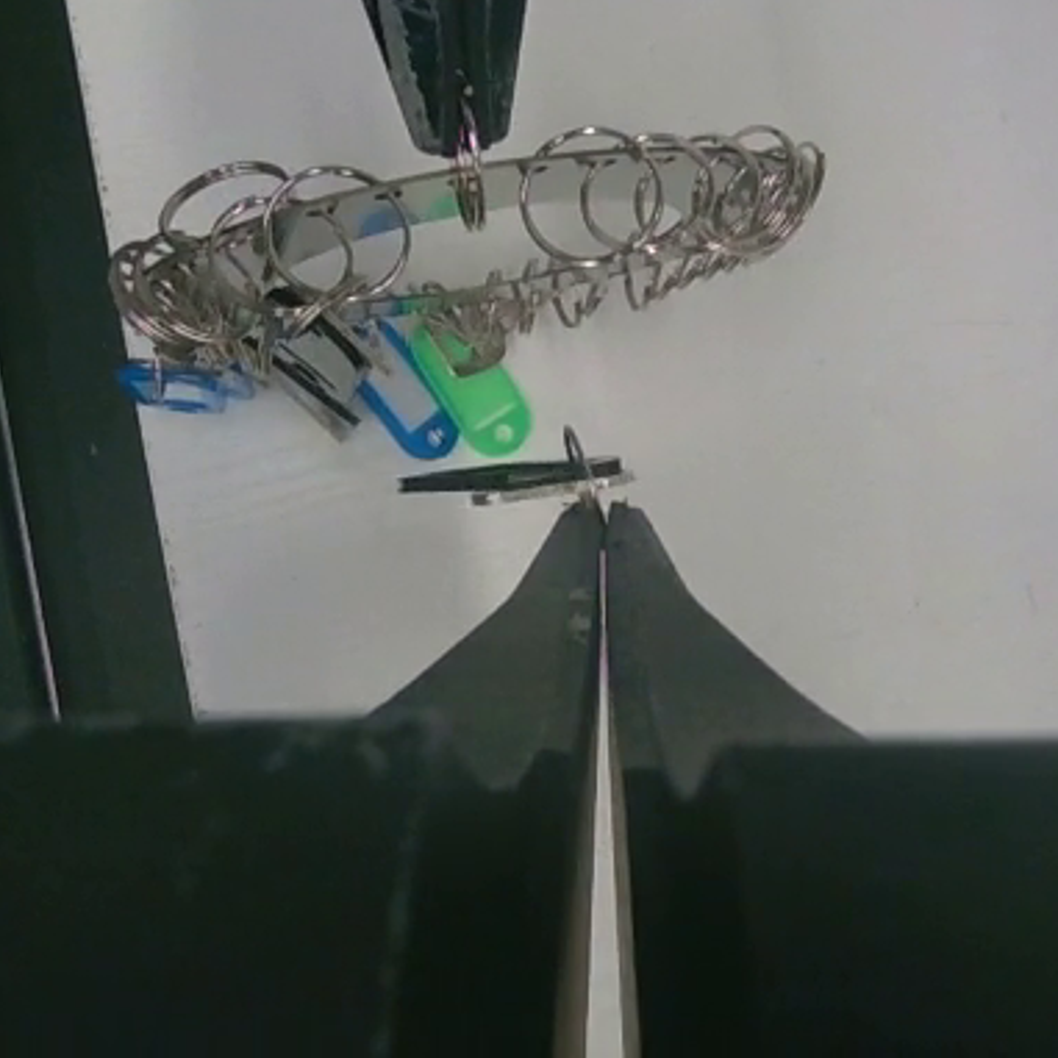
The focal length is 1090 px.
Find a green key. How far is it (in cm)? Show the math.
Position in the image: (492, 417)
Edges: (441, 406), (499, 367)
Span in pixels = √((499 − 441)² + (406 − 367)²) = 70 px
Real span ≈ 2.1 cm
Depth = focal length × real span ÷ span in pixels = 1090 × 2.1 ÷ 70 = 32.7 cm
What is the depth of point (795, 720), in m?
0.08
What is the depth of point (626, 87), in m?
0.35
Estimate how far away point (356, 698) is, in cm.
31.1
